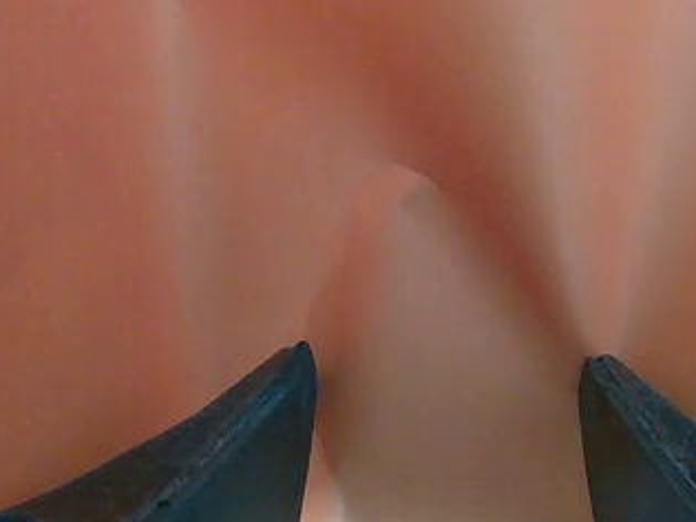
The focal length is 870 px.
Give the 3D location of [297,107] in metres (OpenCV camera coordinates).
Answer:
(-0.008, -0.026, 0.151)

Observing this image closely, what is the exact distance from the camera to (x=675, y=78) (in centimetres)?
13.3

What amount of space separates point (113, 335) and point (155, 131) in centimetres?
3.9

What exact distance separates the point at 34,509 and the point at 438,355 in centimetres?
7.7

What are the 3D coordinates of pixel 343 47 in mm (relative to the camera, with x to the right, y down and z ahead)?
(0, -36, 148)

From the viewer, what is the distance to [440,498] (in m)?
0.15

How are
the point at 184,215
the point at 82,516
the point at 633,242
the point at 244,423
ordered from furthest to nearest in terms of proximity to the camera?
the point at 184,215
the point at 633,242
the point at 244,423
the point at 82,516

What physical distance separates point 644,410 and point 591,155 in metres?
0.04

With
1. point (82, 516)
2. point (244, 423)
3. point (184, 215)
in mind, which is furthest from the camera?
point (184, 215)

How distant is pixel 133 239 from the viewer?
165mm

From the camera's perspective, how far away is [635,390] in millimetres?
121

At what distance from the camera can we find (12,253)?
176 millimetres

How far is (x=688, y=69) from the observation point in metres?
0.13

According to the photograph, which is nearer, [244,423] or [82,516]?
[82,516]

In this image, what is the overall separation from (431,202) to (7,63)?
9.3 cm

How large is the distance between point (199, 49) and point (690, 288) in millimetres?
93

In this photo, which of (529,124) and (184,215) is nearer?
(529,124)

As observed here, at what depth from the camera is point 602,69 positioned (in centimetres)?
13.4

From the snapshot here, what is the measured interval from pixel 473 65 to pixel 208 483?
79 millimetres

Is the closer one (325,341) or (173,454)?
(173,454)

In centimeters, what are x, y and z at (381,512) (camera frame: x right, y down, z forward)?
(0.6, 4.5, 15.5)

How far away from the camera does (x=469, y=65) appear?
0.458 feet

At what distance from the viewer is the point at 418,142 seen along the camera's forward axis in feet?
0.48
